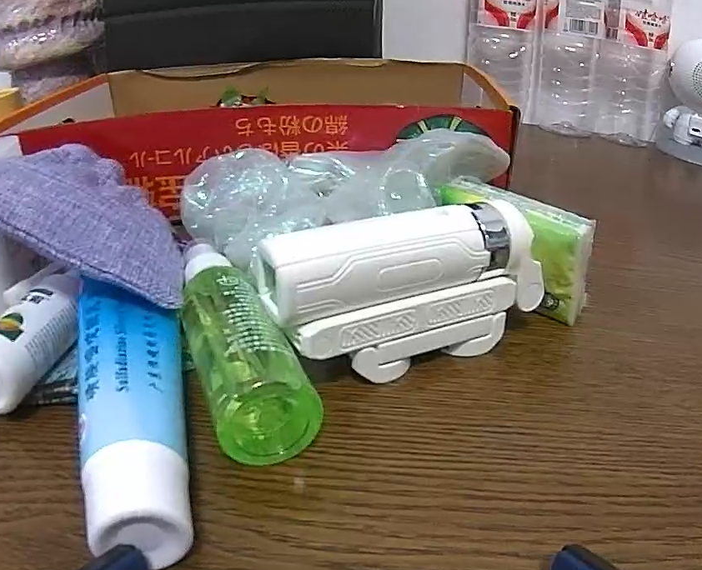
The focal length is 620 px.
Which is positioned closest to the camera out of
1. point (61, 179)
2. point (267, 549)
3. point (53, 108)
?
point (267, 549)

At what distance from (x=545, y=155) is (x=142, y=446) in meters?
0.452

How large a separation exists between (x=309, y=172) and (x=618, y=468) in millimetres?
184

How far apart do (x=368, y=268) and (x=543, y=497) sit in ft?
0.292

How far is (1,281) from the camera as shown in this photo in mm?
233

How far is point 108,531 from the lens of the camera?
0.132 metres

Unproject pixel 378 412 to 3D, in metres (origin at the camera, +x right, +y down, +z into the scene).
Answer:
(0.009, 0.043, 0.204)

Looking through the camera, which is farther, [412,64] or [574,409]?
[412,64]

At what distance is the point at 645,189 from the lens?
450mm

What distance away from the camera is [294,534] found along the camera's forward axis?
15.7 centimetres

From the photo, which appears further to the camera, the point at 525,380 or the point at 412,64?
the point at 412,64

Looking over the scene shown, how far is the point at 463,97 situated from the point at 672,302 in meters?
0.287

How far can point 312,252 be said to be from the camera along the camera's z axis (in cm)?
19.2

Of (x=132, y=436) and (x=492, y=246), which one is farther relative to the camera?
(x=492, y=246)

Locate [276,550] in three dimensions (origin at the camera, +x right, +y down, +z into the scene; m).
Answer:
(-0.020, 0.069, 0.152)

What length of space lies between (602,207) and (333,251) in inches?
10.75

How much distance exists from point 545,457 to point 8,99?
518mm

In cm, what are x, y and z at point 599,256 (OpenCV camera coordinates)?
(13.6, -2.0, 32.5)

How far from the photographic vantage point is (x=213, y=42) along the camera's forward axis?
20.62 inches

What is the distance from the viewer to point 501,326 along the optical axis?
9.19 inches

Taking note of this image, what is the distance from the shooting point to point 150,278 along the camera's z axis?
0.214 m

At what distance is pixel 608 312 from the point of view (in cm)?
26.8

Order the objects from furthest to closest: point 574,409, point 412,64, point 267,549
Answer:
point 412,64, point 574,409, point 267,549
